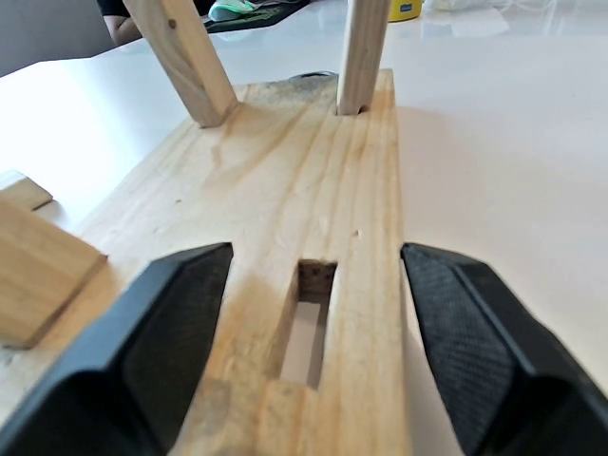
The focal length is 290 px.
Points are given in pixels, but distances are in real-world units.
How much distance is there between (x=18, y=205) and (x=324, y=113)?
0.161 meters

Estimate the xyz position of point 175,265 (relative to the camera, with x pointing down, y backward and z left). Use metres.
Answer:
(0.006, -0.070, 0.032)

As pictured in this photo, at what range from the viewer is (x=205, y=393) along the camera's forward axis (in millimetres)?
77

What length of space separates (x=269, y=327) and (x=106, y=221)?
10.8cm

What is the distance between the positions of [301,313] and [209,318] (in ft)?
0.122

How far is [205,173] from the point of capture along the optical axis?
0.159 meters

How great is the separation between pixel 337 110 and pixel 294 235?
11.8cm

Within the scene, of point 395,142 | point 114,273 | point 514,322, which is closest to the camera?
point 514,322

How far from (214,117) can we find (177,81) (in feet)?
0.102

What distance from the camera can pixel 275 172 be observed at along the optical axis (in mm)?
149

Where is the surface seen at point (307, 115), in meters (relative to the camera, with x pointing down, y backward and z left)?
(-0.085, -0.192, 0.000)

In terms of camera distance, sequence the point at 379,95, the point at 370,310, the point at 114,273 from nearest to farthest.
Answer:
1. the point at 370,310
2. the point at 114,273
3. the point at 379,95

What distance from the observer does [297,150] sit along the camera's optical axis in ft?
0.531

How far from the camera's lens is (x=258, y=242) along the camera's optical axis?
11.5 cm

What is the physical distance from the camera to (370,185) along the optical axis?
0.133 meters

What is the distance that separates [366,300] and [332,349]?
0.019 meters

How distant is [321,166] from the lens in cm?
14.7

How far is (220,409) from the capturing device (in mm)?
73

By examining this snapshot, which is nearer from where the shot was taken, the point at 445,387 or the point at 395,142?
the point at 445,387

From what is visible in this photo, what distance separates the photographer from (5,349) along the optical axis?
9.7 cm

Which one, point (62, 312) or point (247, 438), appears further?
point (62, 312)

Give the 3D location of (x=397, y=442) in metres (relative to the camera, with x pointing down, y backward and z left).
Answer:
(0.046, -0.066, -0.020)
